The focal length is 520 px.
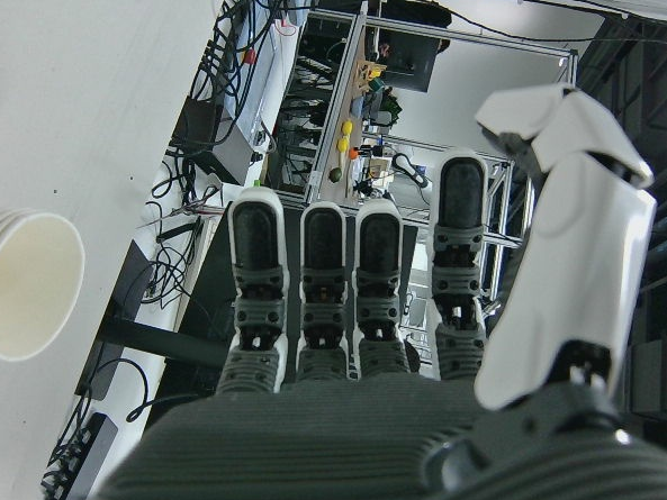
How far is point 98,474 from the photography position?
809 mm

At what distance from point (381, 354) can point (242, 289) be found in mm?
58

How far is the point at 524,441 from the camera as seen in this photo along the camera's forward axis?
0.260 feet

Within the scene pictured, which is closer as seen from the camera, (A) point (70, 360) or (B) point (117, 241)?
(A) point (70, 360)

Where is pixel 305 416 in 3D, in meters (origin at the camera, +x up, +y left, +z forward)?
(-0.031, 0.005, 0.096)

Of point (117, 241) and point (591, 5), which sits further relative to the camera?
point (591, 5)

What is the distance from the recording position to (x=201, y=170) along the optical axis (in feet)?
3.297

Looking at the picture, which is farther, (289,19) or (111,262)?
(289,19)

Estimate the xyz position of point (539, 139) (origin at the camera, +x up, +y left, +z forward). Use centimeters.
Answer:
(2.3, -4.2, 10.7)

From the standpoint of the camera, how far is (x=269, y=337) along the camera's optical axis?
0.187 m

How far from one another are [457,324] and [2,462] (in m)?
0.471

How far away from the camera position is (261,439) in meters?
0.090

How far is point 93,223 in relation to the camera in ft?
1.754

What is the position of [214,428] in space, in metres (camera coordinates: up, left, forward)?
(-0.032, 0.021, 0.094)

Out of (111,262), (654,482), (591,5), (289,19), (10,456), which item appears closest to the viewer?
(654,482)

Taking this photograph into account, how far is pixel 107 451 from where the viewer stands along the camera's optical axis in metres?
0.800

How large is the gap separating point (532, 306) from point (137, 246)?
71.5 centimetres

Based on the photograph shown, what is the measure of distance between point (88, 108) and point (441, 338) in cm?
43.8

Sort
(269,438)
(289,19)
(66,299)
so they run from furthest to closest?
(289,19) → (66,299) → (269,438)

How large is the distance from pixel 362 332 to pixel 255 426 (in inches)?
4.67

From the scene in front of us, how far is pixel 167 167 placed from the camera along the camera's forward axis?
2.753 feet

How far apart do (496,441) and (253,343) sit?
118 millimetres

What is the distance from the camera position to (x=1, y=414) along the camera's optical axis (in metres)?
0.451
